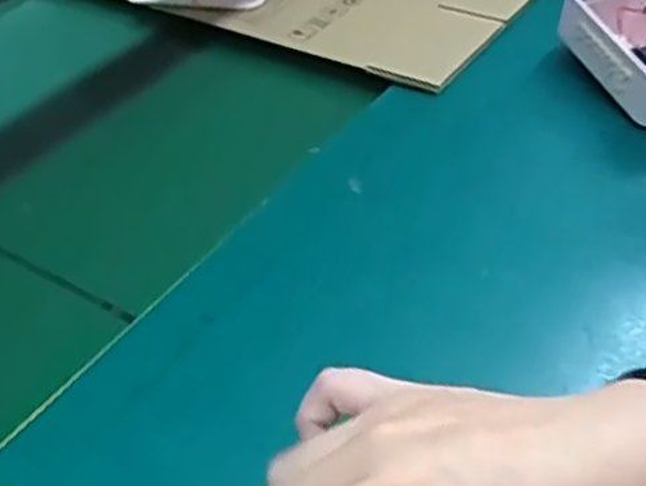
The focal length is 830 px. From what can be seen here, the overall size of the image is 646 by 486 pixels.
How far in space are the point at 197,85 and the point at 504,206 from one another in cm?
26.6

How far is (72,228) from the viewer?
51.6 cm

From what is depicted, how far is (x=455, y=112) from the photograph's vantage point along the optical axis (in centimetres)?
56.4

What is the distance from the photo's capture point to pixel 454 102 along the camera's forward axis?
0.576 metres

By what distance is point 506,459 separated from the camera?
0.232 meters

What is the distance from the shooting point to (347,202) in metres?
0.510

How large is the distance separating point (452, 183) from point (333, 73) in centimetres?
16.8

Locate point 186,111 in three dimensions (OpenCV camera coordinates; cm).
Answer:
(-10.0, -9.7, 60.5)

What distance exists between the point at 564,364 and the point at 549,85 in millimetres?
253

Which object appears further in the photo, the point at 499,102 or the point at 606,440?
the point at 499,102

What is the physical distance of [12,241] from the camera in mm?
517

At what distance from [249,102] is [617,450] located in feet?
1.433

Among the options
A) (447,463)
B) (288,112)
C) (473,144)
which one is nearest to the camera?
(447,463)

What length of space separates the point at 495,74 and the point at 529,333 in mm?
239

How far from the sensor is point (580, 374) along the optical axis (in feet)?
1.361

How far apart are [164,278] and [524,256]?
20.9 centimetres

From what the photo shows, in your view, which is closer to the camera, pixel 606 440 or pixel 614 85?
pixel 606 440

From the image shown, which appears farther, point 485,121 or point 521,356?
point 485,121

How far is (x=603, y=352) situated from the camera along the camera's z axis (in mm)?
428

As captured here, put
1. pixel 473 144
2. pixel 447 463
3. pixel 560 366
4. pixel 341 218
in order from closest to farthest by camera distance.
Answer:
pixel 447 463, pixel 560 366, pixel 341 218, pixel 473 144

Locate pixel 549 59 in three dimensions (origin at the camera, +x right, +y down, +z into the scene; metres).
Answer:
(0.171, -0.138, 0.619)

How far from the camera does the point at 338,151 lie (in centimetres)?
55.6

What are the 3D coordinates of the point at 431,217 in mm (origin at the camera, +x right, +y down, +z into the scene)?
(65, -15, 495)
